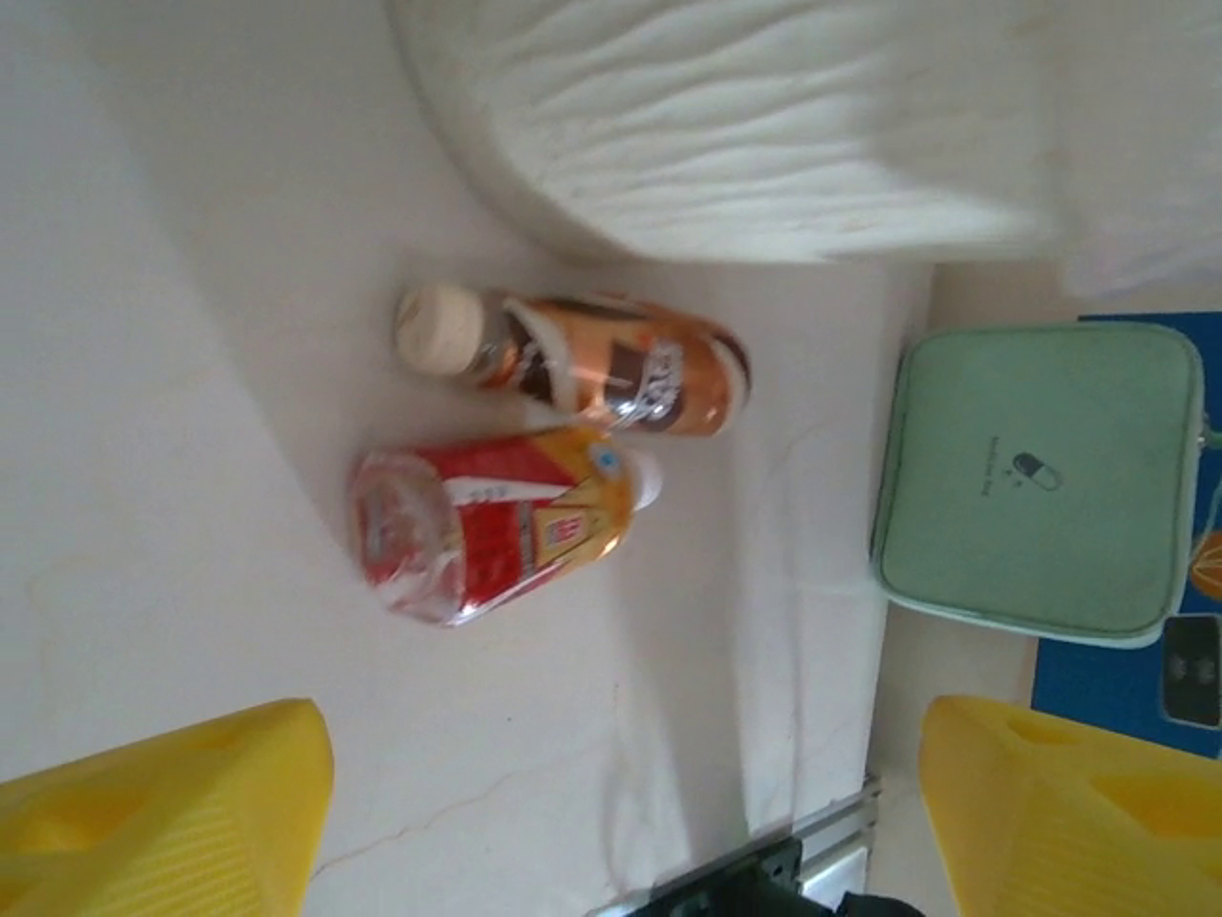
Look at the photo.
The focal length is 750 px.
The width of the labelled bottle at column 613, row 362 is 4.8 centimeters.
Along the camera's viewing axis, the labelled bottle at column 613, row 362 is 29.7 centimeters out.
